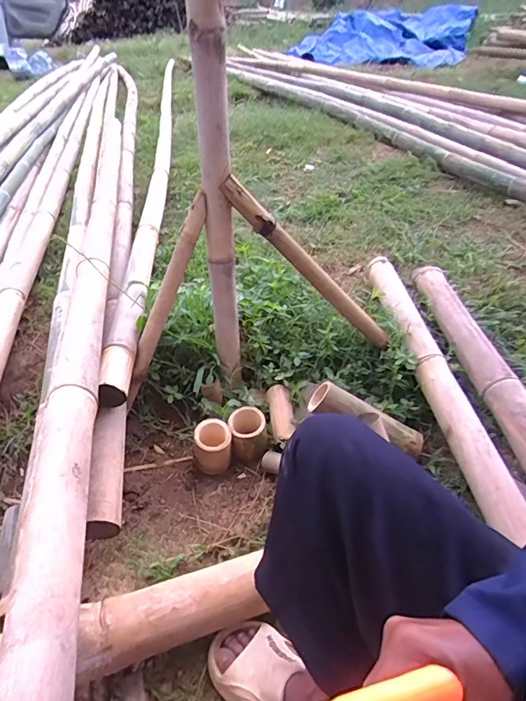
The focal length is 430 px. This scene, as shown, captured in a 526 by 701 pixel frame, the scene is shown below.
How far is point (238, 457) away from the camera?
3.188ft

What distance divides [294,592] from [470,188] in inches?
64.62

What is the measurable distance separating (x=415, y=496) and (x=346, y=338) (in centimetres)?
67.5

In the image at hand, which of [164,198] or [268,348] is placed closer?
[268,348]

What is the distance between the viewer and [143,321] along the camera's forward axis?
0.948 metres

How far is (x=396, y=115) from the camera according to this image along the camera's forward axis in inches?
90.37

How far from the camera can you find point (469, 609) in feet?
1.170

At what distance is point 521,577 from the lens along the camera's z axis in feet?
1.195

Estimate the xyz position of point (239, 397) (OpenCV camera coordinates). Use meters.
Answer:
(-0.058, 0.113, 1.040)

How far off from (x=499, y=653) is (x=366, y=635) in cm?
19.7

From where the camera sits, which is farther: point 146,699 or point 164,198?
point 164,198

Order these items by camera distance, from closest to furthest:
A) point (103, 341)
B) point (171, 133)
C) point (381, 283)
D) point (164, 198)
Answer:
point (103, 341), point (381, 283), point (164, 198), point (171, 133)

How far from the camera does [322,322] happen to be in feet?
3.719

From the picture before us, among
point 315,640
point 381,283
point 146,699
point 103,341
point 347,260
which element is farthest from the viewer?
point 347,260

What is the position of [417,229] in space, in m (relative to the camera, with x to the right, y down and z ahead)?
(0.541, -0.429, 1.549)

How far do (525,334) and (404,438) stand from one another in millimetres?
492

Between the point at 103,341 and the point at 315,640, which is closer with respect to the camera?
the point at 315,640

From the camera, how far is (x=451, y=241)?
57.43 inches

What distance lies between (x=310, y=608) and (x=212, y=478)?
440 millimetres

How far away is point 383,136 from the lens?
84.07 inches

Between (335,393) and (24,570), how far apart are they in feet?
2.064

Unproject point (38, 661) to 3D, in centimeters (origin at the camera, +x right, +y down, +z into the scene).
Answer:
(-21.7, 30.0, 41.2)

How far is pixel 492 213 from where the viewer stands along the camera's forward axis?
1.568 m
